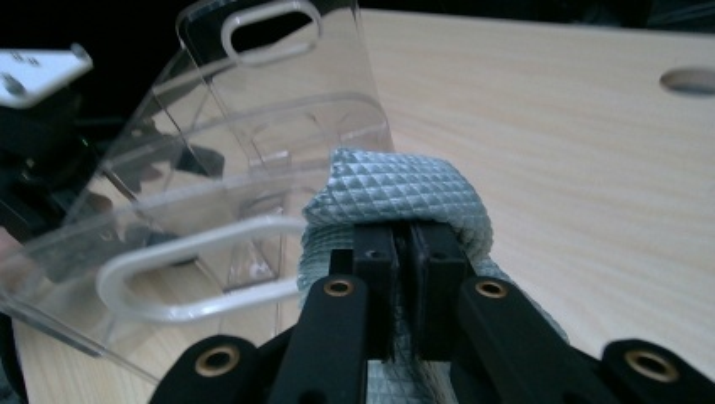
(1) Range to the cloth at 397,184? In cm, please.
Solution: approximately 9.4 centimetres
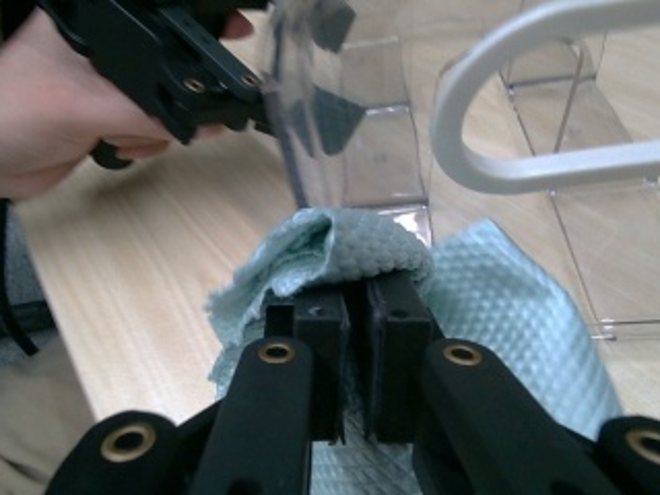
(2) Range to pixel 526,81? In cm, please.
Solution: approximately 27.7 centimetres
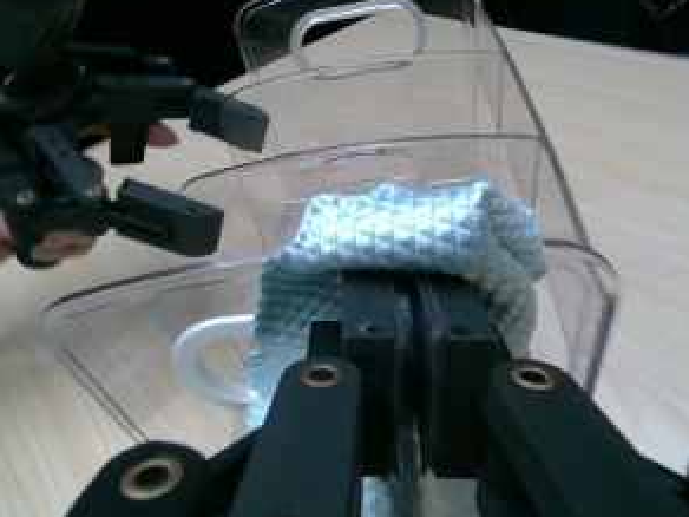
(3) Range to the cloth at 402,232? In cm, please.
Solution: approximately 8.9 centimetres
